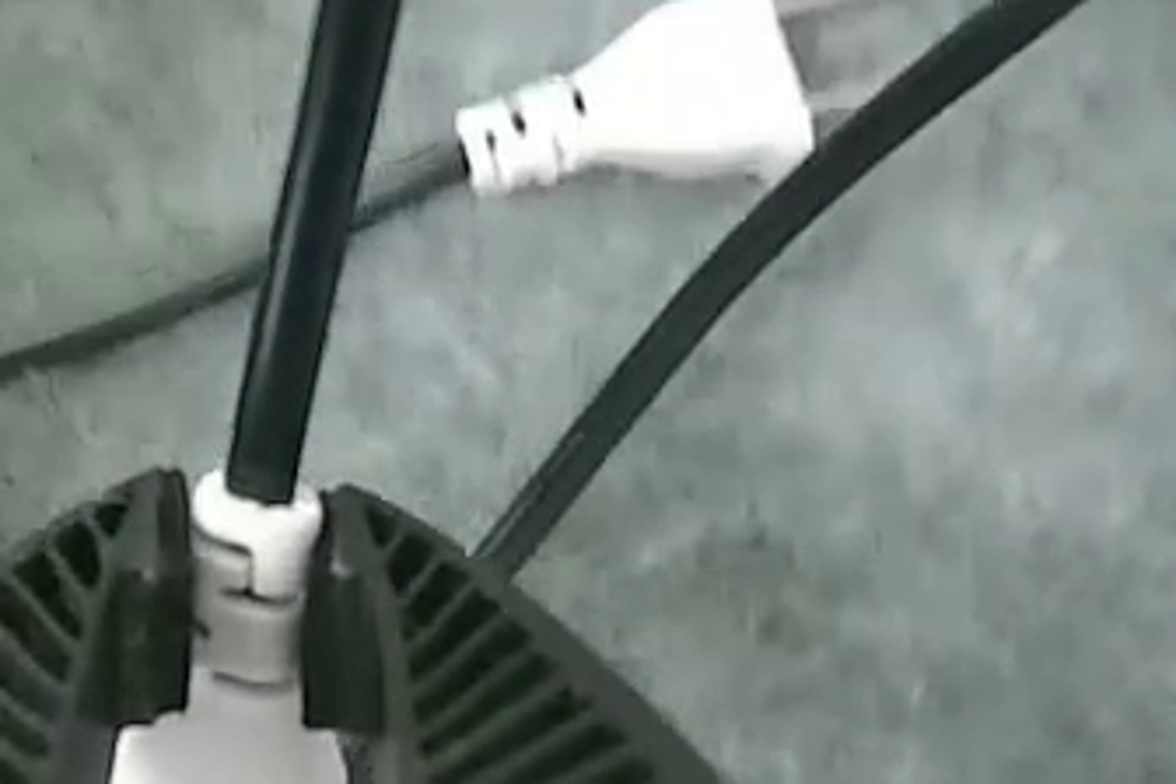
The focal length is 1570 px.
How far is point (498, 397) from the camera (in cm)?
18.6
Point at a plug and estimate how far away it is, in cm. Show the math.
Location: (694, 92)
Opposite edges: (640, 22), (723, 172)
Apparent span = √((723 − 640)² + (172 − 22)²) = 171 px
Physical span ≈ 2.0 cm
Distance from the camera = focal length × physical span / apparent span = 1570 × 2.0 / 171 = 18.4 cm
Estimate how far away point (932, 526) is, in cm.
17.8
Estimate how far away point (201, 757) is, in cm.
12.8
